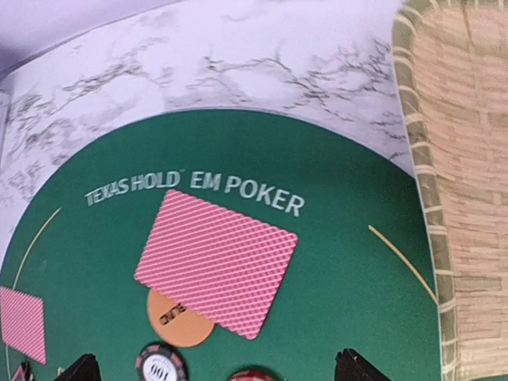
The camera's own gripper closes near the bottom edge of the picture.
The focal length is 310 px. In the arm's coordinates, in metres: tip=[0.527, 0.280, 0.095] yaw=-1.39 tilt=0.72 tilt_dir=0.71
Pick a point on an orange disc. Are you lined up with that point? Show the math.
Orange disc: pixel (176, 325)
Going straight down, the gripper lands at: (275, 327)
Gap right in the image ≈ -0.062 m
Gap up in the image ≈ -0.002 m
Image right, in the arm's axes = (cos(yaw), sin(yaw)) = (cos(-1.39), sin(-1.39)) = (0.180, -0.984)
Image up, in the arm's axes = (-sin(yaw), cos(yaw)) = (0.984, 0.180)
Move = gap right × image right + gap up × image up = -0.062 × (0.180, -0.984) + (-0.002) × (0.984, 0.180) = (-0.013, 0.061) m
Goal = tip + move = (0.527, 0.280) + (-0.013, 0.061) = (0.514, 0.341) m
Length of the move = √((-0.013)² + 0.061²) = 0.062 m
Lined up (within 0.02 m)? 0.062 ≥ 0.02, so no
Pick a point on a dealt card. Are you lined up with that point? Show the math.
Dealt card: pixel (216, 263)
Going straight down, the gripper lands at: (275, 327)
Gap right in the image ≈ -0.035 m
Gap up in the image ≈ 0.037 m
Image right, in the arm's axes = (cos(yaw), sin(yaw)) = (cos(-1.39), sin(-1.39)) = (0.180, -0.984)
Image up, in the arm's axes = (-sin(yaw), cos(yaw)) = (0.984, 0.180)
Move = gap right × image right + gap up × image up = -0.035 × (0.180, -0.984) + 0.037 × (0.984, 0.180) = (0.030, 0.041) m
Goal = tip + move = (0.527, 0.280) + (0.030, 0.041) = (0.557, 0.321) m
Length of the move = √(0.030² + 0.041²) = 0.051 m
Lined up (within 0.02 m)? 0.051 ≥ 0.02, so no
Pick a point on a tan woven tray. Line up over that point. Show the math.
Tan woven tray: pixel (459, 181)
Going straight down, the gripper lands at: (275, 327)
Gap right in the image ≈ 0.099 m
Gap up in the image ≈ 0.068 m
Image right, in the arm's axes = (cos(yaw), sin(yaw)) = (cos(-1.39), sin(-1.39)) = (0.180, -0.984)
Image up, in the arm's axes = (-sin(yaw), cos(yaw)) = (0.984, 0.180)
Move = gap right × image right + gap up × image up = 0.099 × (0.180, -0.984) + 0.068 × (0.984, 0.180) = (0.085, -0.085) m
Goal = tip + move = (0.527, 0.280) + (0.085, -0.085) = (0.612, 0.195) m
Length of the move = √(0.085² + (-0.085)²) = 0.120 m
Lined up before moving (within 0.02 m)? 0.120 ≥ 0.02, so no
